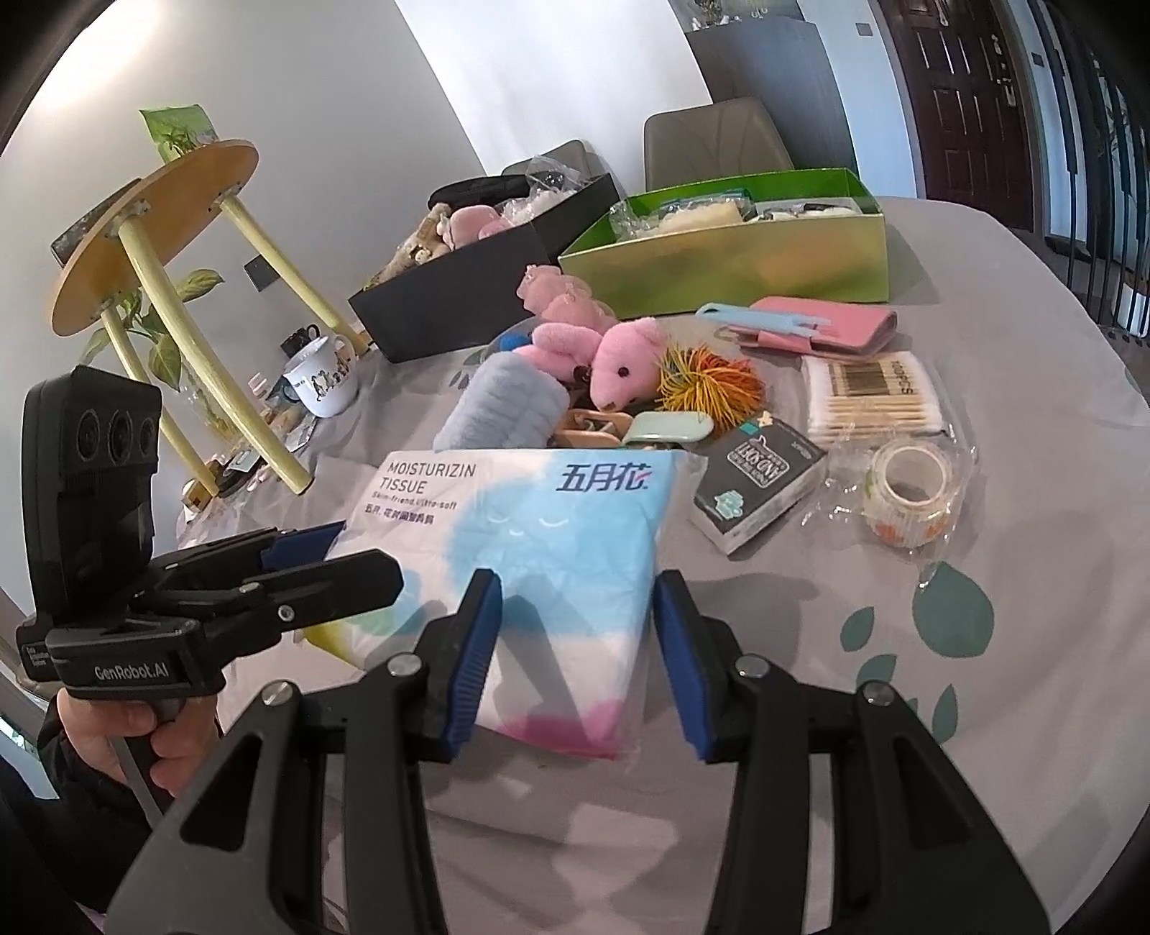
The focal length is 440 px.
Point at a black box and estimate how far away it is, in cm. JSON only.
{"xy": [457, 300], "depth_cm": 43.3}
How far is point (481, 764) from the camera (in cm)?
15.4
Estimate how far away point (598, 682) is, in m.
0.105
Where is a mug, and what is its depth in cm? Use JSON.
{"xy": [321, 375], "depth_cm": 48.6}
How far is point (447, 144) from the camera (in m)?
1.206
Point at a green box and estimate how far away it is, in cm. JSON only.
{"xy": [808, 257], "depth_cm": 26.2}
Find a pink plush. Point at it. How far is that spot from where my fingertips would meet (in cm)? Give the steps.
Where the fingertips would meet: pixel (581, 591), depth ≈ 12.9 cm
Pink plush: pixel (624, 368), depth ≈ 25.2 cm
Ahead = object depth − fingertip depth = 25.2 − 12.9 = 12.3 cm
Right of the fingertips ≈ 2.7 cm
Down from the fingertips ≈ -9.5 cm
Straight-line distance = √(ahead² + right² + down²) = √(12.3² + 2.7² + (-9.5)²) = 15.8 cm
